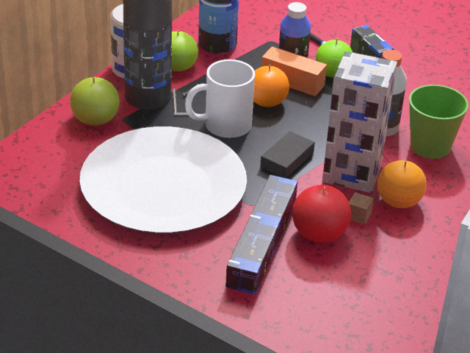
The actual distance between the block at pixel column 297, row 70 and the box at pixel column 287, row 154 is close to 0.7 ft.
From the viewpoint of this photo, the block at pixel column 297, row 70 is 6.3 ft away.
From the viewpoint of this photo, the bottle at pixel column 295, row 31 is 6.4 ft away.
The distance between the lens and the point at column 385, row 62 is 5.5 ft.
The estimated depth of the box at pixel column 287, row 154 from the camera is 5.8 ft.
